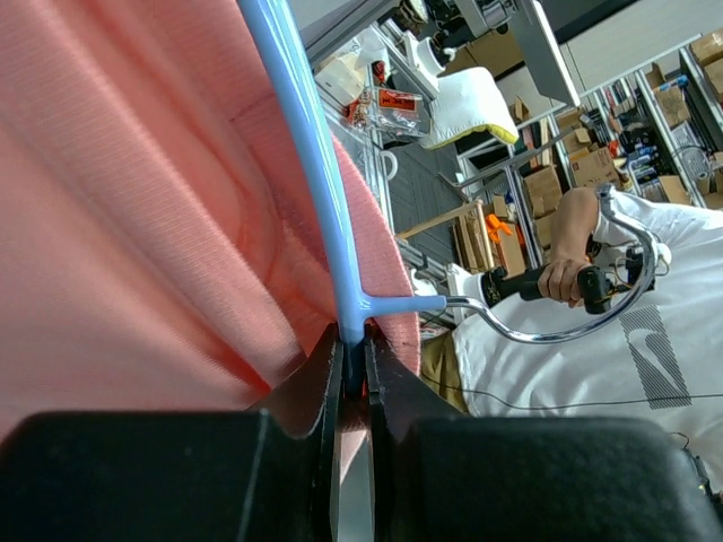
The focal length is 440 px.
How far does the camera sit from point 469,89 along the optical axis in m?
1.94

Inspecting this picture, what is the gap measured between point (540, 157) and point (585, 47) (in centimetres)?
115.7

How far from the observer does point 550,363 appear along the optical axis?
3.133ft

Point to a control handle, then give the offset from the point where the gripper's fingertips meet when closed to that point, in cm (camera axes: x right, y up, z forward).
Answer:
(521,285), offset (34.8, -0.2, 81.2)

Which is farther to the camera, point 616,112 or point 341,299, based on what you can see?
point 616,112

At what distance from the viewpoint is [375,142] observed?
39.77 inches

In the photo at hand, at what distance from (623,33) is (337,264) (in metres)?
4.87

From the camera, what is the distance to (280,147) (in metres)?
0.12

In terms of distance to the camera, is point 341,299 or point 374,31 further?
point 374,31

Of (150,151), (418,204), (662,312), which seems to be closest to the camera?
(150,151)

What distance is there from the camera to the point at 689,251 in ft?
2.71

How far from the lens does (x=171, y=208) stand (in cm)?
11.0

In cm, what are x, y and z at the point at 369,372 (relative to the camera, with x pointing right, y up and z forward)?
(0.2, -2.2, 10.1)

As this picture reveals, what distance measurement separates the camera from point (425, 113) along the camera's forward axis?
1.00 metres

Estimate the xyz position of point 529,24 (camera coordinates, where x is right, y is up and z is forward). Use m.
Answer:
(0.316, 0.477, 0.829)

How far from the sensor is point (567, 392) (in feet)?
3.06

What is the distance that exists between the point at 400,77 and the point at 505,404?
0.97 metres

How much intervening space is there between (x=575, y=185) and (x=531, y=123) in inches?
30.97
